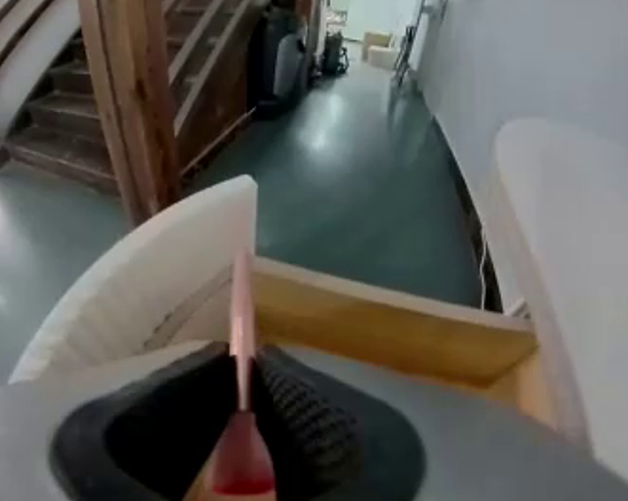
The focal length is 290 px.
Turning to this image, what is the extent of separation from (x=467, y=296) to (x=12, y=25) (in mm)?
2741

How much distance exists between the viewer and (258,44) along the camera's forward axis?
5.037 feet

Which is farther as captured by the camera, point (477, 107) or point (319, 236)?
point (477, 107)

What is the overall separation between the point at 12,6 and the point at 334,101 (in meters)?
2.695

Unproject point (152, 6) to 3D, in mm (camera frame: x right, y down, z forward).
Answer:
(-354, -573, 451)

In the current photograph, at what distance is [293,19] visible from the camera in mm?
1580

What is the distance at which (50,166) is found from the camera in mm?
1041

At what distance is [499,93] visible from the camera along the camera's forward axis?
4.284 ft

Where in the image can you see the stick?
(238, 344)

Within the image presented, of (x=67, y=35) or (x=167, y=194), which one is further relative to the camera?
(x=67, y=35)

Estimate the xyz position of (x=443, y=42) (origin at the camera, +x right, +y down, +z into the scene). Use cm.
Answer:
(144.7, -204.0, 248.8)

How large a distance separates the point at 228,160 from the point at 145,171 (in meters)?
0.913

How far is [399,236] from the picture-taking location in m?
1.339

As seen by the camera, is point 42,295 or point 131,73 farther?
point 42,295

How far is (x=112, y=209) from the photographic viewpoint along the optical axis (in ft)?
3.391

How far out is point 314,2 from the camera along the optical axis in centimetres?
198.4

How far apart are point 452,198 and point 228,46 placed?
1.508 meters

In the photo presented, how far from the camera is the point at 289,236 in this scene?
3.997ft
